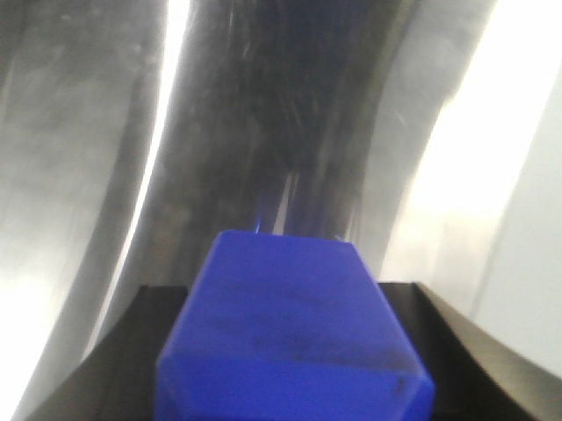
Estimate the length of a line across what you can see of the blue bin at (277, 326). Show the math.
Physical span ≈ 3.7 cm
Opposite edges: (174, 326), (399, 326)
Apparent span = 399 - 174 = 225 px
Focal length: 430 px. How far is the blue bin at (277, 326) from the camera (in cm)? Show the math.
Depth = focal length × physical span / apparent span = 430 × 3.7 / 225 = 7.1 cm
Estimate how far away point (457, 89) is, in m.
0.196
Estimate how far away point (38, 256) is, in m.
0.199
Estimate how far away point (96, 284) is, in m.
0.200
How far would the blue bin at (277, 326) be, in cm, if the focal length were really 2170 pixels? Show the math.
Depth = focal length × physical span / apparent span = 2170 × 3.7 / 225 = 35.7 cm
